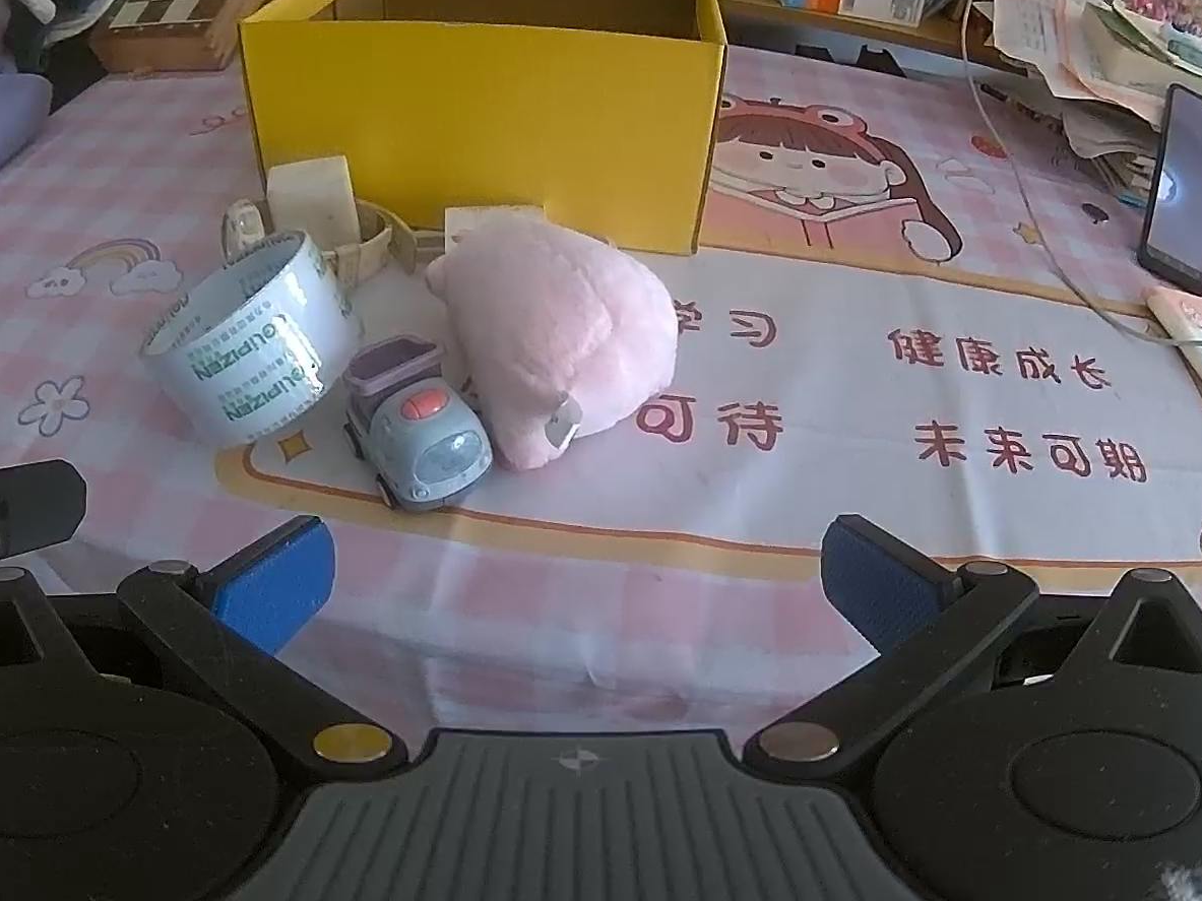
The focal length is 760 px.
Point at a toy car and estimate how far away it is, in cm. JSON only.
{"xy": [427, 447], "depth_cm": 25.0}
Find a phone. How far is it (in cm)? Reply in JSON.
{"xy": [1200, 144], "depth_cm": 41.6}
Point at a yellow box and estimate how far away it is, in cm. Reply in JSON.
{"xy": [557, 80], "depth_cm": 33.5}
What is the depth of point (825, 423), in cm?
31.2
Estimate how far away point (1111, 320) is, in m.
0.38
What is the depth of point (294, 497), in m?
0.27
